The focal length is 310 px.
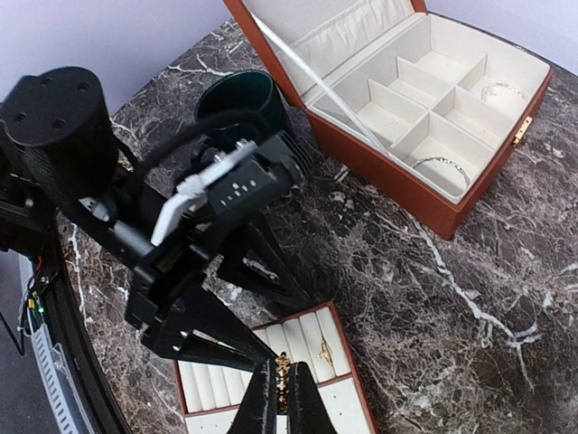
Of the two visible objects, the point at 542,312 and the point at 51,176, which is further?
the point at 542,312

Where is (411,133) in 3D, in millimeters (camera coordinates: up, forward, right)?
(79, 267, 123)

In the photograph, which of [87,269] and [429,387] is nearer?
[429,387]

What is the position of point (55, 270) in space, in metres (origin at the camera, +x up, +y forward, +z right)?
(-0.081, 0.383, -0.344)

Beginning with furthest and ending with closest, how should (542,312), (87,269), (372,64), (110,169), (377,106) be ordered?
(87,269) → (377,106) → (372,64) → (542,312) → (110,169)

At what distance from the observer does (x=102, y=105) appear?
0.13 meters

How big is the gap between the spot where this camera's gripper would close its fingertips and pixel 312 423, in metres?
0.04

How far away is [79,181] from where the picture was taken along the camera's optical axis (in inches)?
5.71

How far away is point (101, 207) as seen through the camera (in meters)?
0.17

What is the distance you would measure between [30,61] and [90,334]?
1.664 ft

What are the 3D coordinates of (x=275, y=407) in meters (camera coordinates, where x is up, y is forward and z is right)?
(-0.049, 0.070, -0.001)

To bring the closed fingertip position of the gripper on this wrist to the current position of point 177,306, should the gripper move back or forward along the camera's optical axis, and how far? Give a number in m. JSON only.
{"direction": "forward", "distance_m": 0.058}

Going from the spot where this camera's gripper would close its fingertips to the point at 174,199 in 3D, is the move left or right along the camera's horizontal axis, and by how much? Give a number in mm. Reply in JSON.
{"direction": "left", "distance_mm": 58}

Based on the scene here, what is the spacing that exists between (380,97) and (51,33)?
58.9 centimetres

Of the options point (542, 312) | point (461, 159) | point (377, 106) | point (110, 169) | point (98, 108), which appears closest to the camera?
point (98, 108)

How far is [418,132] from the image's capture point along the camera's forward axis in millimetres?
274

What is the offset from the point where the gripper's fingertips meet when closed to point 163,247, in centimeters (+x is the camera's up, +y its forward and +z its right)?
(3.6, 6.9, -6.5)

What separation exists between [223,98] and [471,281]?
308 millimetres

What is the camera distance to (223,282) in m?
0.30

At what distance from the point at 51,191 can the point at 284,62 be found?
21.6cm

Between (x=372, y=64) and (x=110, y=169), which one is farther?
(x=372, y=64)

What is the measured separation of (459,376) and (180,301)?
0.21 metres

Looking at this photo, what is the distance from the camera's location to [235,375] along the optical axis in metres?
0.23

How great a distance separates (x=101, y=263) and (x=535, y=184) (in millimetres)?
519

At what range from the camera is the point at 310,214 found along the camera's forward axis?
302mm

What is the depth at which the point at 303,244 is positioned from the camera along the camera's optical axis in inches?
11.40

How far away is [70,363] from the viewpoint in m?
0.31
